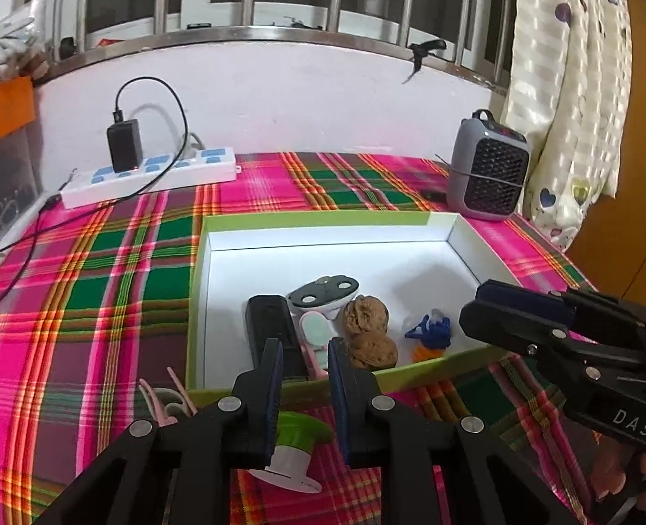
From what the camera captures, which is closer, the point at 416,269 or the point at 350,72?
the point at 416,269

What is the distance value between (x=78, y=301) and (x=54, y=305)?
0.027 m

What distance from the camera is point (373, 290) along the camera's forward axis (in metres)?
0.224

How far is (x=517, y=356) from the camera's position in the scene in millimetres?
185

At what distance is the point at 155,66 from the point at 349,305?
1.448 feet

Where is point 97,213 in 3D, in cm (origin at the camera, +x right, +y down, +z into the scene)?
(-27.5, -6.3, 27.8)

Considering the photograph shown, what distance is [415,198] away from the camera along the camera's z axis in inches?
14.98

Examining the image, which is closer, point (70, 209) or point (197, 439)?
point (197, 439)

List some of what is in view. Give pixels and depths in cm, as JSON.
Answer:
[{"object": "white box", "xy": [461, 244], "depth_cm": 27.1}, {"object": "green-and-white spool", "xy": [297, 448], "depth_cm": 10.6}, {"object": "black remote", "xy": [273, 329], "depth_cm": 16.1}, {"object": "plaid table", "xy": [81, 310], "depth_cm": 16.7}]

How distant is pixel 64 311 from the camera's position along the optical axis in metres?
0.162

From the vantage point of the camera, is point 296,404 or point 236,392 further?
point 296,404

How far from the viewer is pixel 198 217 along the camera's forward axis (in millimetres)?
279

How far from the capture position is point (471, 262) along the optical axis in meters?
0.258

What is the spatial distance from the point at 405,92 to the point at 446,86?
106mm

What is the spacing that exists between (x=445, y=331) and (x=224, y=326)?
0.463ft

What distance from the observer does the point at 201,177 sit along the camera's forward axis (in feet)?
1.113

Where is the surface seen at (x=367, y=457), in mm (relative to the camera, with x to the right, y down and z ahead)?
(12, 51, 64)

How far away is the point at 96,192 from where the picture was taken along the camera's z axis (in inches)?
11.33
